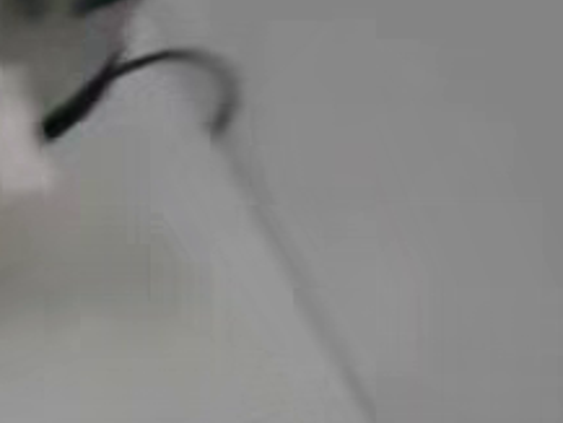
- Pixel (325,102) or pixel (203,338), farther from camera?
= pixel (325,102)
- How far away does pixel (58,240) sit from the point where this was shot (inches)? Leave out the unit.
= 18.4
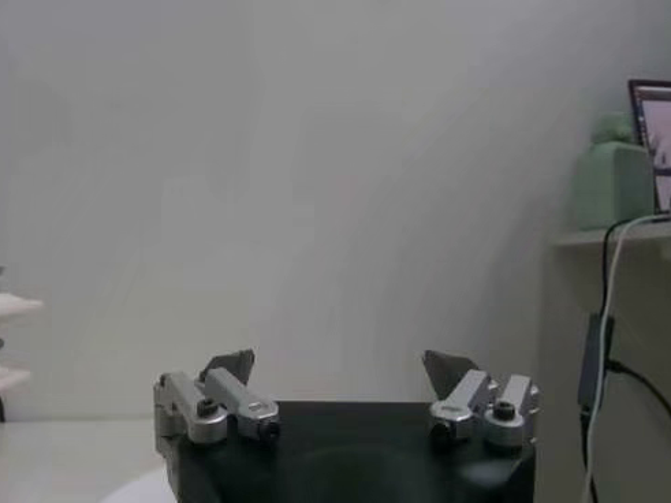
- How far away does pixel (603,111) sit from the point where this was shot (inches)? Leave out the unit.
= 30.9
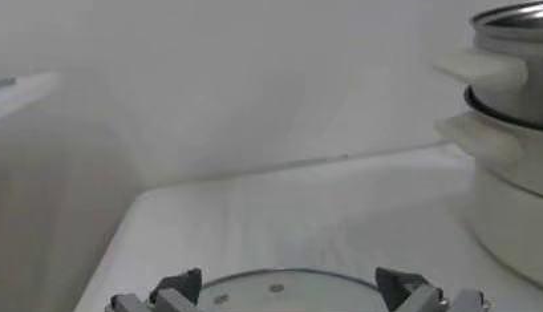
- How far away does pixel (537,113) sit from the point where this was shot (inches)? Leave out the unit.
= 12.9
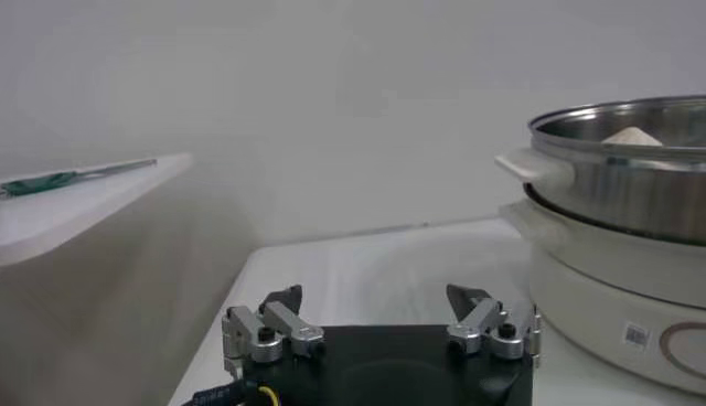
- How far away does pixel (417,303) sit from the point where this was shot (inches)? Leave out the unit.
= 19.2
